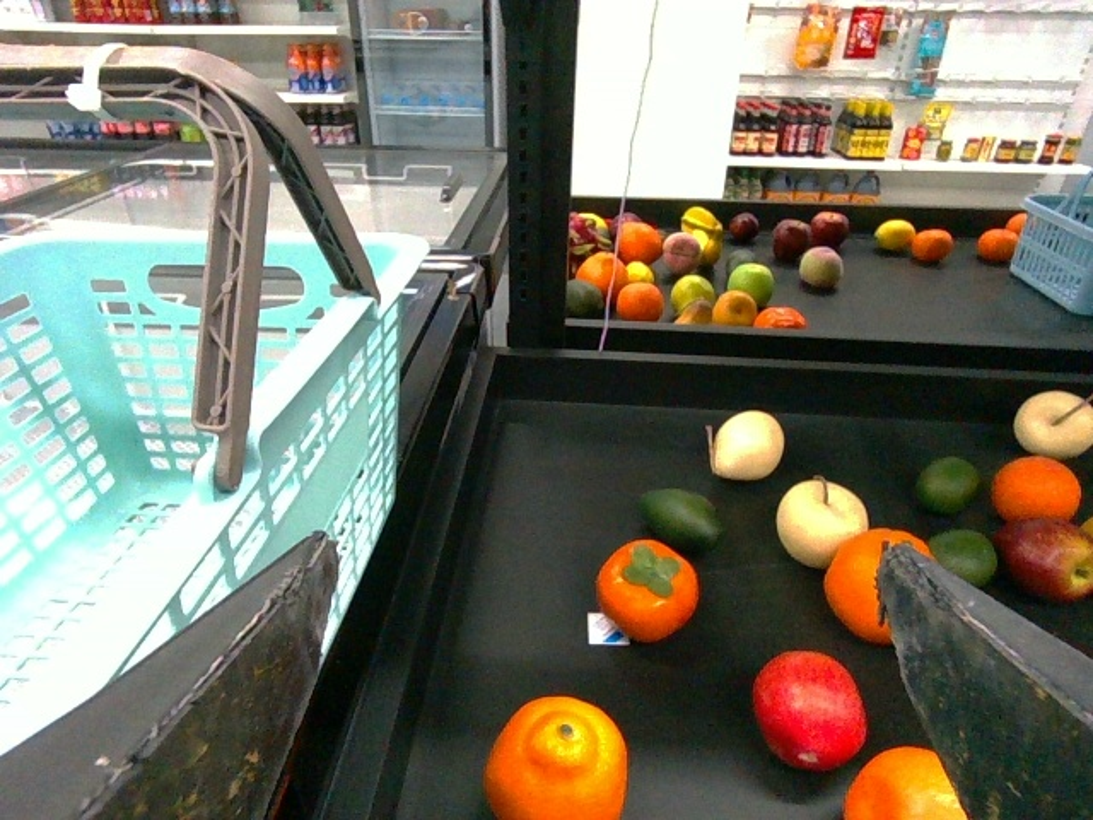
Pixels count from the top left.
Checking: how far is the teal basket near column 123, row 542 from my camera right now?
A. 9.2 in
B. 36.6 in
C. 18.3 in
C.
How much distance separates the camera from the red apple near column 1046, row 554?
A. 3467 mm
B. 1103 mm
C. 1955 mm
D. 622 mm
D.
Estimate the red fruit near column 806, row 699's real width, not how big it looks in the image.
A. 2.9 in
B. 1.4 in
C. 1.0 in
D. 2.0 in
A.
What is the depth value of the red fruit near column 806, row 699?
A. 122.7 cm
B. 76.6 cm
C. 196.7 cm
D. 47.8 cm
D.
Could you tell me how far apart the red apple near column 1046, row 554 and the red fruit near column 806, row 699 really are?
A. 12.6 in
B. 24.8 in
A.
